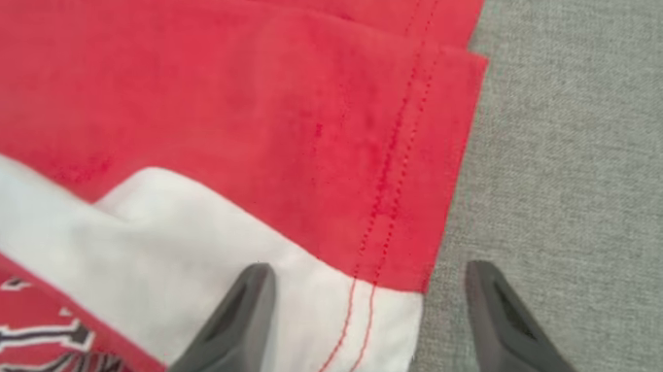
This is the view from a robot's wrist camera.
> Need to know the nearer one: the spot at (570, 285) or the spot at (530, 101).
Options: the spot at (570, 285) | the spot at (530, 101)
the spot at (570, 285)
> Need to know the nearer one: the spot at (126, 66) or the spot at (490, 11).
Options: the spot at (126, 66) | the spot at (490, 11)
the spot at (126, 66)
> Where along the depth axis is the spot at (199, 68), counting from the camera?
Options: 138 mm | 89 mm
138 mm
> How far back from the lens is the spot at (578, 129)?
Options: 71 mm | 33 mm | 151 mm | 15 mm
151 mm
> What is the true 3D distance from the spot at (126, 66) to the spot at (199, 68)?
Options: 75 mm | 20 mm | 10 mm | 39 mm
20 mm
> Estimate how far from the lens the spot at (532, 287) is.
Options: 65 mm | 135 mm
135 mm
